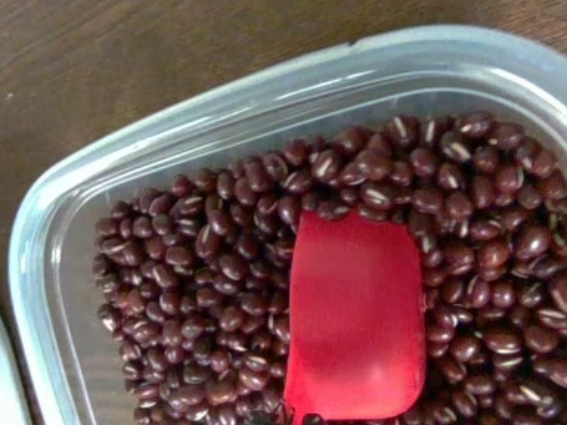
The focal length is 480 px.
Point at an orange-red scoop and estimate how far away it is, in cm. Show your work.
Position in the image: (355, 378)
Opposite edges: (355, 213), (355, 418)
Size in the image = 418 - 213 = 205 px
Real size ~ 4.8 cm
Distance from the camera = focal length * real size / size in the image = 480 * 4.8 / 205 = 11.2 cm
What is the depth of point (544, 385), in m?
0.109
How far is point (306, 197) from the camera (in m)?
0.119
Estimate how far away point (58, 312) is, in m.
0.145
